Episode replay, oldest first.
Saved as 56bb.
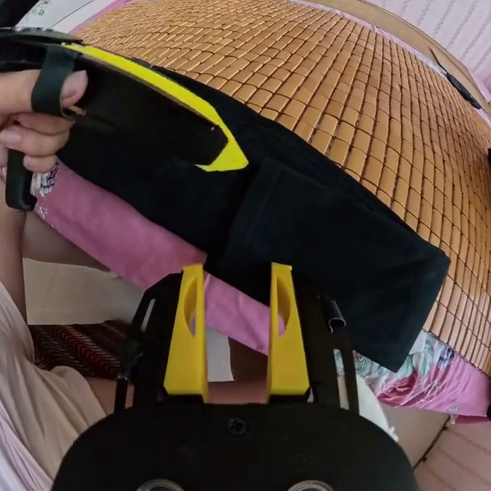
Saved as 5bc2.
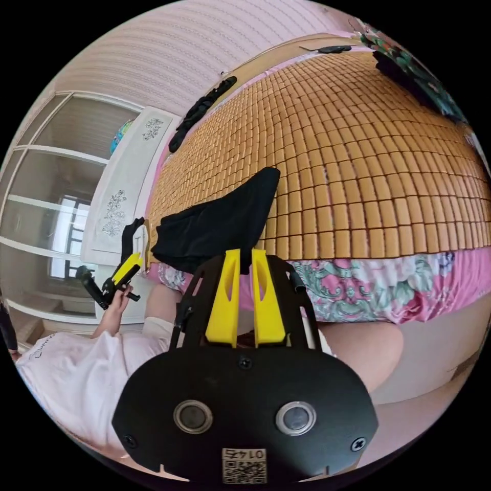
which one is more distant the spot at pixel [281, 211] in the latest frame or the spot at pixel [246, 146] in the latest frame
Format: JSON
{"answer": "spot at pixel [246, 146] in the latest frame"}
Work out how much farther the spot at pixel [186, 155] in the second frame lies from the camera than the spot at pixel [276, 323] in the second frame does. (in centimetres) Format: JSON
{"answer_cm": 50.8}
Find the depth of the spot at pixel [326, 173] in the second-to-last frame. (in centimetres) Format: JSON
{"answer_cm": 18.1}
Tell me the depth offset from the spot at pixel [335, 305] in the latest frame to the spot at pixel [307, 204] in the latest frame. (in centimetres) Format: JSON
{"answer_cm": 3.2}
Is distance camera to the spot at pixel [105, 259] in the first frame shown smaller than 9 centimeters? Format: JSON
{"answer": false}
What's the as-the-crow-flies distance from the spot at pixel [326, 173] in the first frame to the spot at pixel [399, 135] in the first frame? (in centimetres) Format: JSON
{"answer_cm": 15.2}
